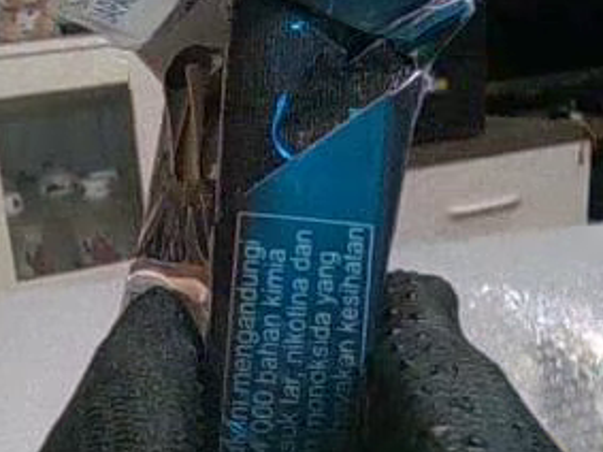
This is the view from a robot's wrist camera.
A straight line from point (331, 425) to the crushed blue cigarette pack seen at (292, 237) would be 0.7 inches long.
The distance between the lens and the crushed blue cigarette pack seen at (292, 237) is 3.1 inches.
The camera is separated from point (367, 1) by 3.2 inches.
